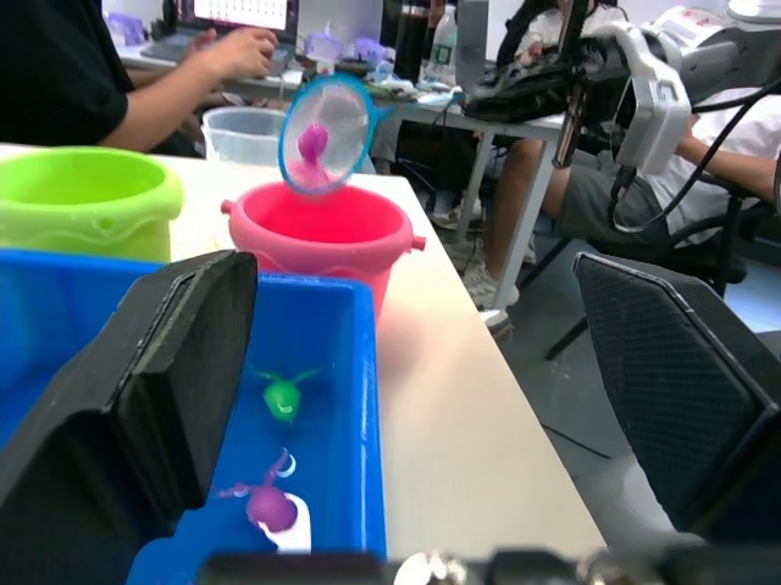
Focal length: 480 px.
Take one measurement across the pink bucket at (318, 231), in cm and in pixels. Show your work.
Real span ≈ 10.9 cm
Edge pixels: (240, 198), (393, 263)
Span in the image = √((393 − 240)² + (263 − 198)²) = 166 px
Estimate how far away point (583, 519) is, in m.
0.256
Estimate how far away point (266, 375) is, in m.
0.275
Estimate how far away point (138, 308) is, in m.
0.067
